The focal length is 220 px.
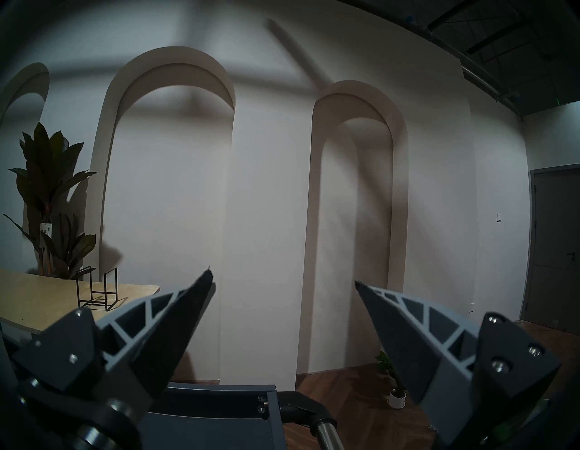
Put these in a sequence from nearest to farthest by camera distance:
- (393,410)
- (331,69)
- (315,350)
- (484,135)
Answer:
(393,410) → (331,69) → (315,350) → (484,135)

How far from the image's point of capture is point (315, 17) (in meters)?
1.427

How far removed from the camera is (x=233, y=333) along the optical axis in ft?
4.141

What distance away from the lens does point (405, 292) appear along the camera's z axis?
1562 mm

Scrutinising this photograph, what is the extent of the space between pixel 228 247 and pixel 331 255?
0.771m

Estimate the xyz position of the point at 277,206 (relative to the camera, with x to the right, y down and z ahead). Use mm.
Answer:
(-59, -113, 1339)

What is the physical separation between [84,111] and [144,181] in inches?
22.22

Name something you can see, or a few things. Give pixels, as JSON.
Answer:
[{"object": "black wire rack", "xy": [97, 289]}]

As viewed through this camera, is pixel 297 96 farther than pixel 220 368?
Yes

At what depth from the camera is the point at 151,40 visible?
1142 mm

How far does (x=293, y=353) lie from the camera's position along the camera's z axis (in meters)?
1.347

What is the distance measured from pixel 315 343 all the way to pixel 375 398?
547 mm

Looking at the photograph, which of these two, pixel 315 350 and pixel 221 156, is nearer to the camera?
pixel 221 156

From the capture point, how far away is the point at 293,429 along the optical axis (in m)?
1.034

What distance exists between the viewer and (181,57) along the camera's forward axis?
4.215 feet

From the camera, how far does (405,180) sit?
1.613 meters

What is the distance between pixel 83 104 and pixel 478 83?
3945 millimetres

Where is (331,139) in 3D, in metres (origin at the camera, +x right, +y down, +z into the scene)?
(0.336, -0.649, 1.645)
